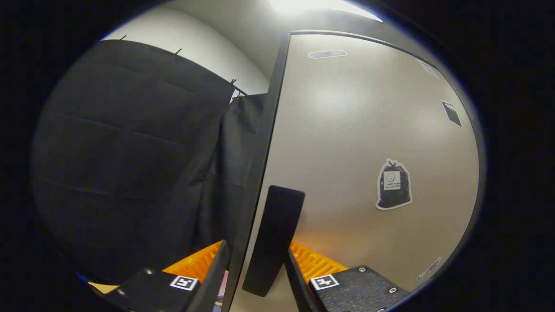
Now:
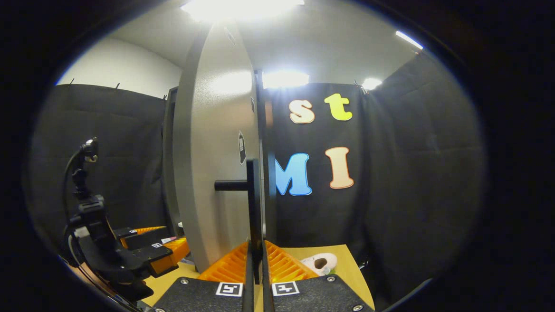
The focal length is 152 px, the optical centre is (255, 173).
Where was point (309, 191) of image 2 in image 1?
hidden
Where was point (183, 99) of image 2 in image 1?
moved
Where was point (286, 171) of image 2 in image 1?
hidden
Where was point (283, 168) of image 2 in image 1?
hidden
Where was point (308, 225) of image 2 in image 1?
hidden
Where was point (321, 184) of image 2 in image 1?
hidden
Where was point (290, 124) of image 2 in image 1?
hidden
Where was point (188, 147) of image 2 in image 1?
moved
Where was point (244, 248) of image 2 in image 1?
moved
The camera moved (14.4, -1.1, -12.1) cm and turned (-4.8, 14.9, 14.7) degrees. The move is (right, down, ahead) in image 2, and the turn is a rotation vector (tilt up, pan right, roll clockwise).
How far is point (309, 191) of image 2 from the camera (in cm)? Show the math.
Same point in image 1: hidden, so can't triangulate
Estimated depth ≈ 88.9 cm
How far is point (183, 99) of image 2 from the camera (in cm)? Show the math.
Same point in image 1: it moved, so can't triangulate
Estimated depth ≈ 8.5 cm
